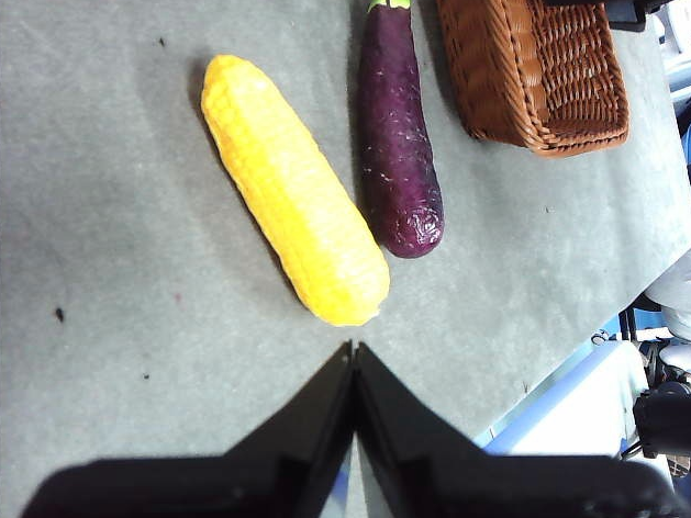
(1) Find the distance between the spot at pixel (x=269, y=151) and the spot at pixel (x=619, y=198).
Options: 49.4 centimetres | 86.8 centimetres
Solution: 49.4 centimetres
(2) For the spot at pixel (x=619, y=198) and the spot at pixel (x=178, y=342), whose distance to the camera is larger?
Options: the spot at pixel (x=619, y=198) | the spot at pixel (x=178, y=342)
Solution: the spot at pixel (x=619, y=198)
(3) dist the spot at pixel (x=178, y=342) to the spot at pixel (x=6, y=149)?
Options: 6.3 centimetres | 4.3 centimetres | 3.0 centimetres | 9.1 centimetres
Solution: 9.1 centimetres
